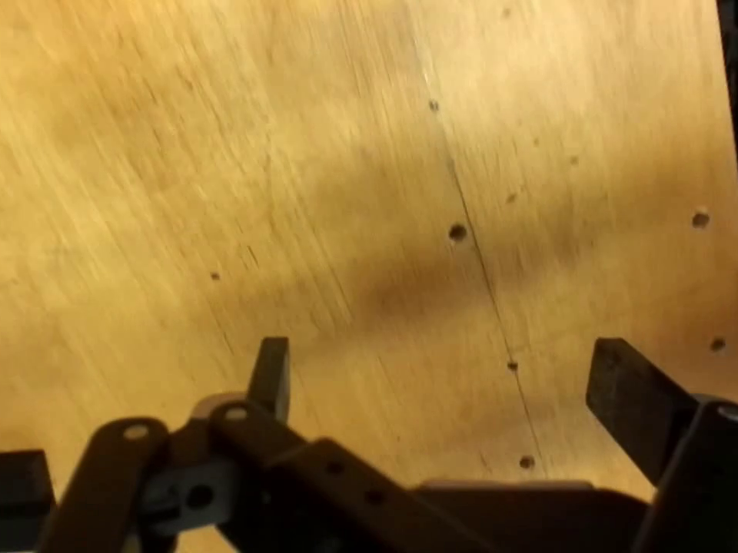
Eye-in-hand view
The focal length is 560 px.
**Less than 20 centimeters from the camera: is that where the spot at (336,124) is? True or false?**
False.

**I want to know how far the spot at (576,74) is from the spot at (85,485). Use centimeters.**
28.3 centimeters.

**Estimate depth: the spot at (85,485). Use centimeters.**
8.9 centimeters.

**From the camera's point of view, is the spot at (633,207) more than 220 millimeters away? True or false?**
True.

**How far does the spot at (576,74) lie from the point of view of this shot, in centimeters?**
28.8 centimeters.

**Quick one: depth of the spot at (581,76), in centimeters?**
28.9 centimeters.

